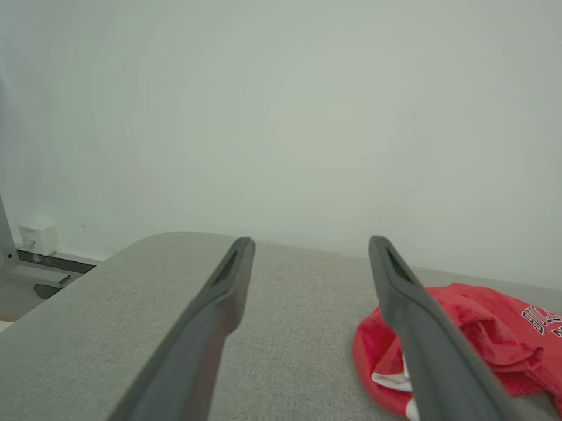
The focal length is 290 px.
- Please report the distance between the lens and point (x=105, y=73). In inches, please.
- Estimated at 27.2 inches.
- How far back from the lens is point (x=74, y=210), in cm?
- That's 84.9 centimetres.
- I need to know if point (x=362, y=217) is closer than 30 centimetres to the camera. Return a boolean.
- false
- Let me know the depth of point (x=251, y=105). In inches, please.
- 26.2 inches.
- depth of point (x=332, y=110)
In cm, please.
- Estimated at 64.1 centimetres.
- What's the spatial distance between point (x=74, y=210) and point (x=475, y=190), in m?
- Estimated: 1.056 metres.
